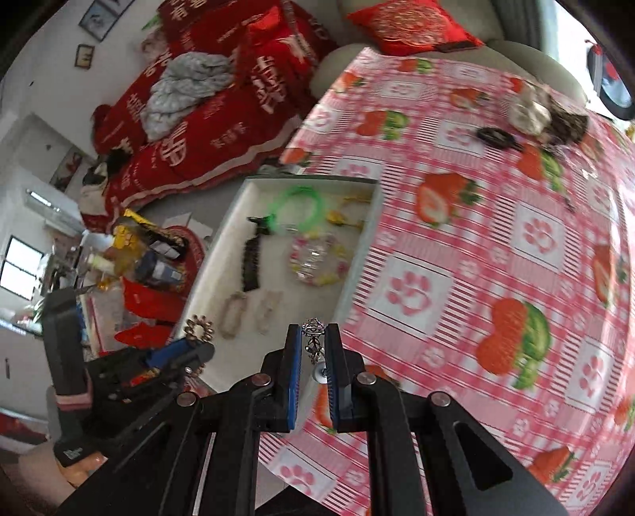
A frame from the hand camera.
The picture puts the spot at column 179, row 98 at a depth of 100.6 centimetres.
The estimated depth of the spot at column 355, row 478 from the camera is 18.1 centimetres.
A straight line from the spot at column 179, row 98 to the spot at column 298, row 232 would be 140.1 centimetres long.
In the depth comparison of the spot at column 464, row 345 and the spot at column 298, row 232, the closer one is the spot at column 464, row 345.
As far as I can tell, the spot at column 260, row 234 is 33.2 centimetres from the camera.
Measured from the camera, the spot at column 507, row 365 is 16.2 centimetres away.
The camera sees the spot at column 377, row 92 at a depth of 36.6 centimetres.
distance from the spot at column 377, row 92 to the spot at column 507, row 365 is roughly 48.2 centimetres
